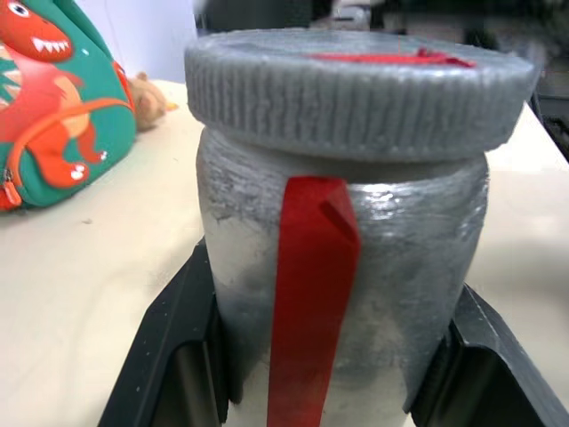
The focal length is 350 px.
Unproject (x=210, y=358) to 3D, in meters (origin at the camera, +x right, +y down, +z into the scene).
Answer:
(-0.013, 0.025, 0.060)

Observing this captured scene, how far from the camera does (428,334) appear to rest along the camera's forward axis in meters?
0.06

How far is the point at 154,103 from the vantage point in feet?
1.36

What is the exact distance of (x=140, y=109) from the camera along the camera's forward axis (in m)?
0.41

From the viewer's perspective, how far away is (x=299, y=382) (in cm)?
5.8

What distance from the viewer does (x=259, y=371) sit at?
61 millimetres

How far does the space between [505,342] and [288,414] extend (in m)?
0.04

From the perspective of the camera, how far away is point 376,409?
0.202ft

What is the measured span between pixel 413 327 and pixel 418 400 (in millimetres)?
22

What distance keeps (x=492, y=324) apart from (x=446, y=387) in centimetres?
1.4

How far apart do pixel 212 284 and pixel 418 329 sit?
3.7cm

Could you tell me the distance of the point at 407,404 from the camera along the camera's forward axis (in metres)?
0.07

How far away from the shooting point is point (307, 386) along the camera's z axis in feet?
0.19

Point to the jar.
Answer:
(342,268)

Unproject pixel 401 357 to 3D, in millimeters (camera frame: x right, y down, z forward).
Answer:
(19, 23, 57)
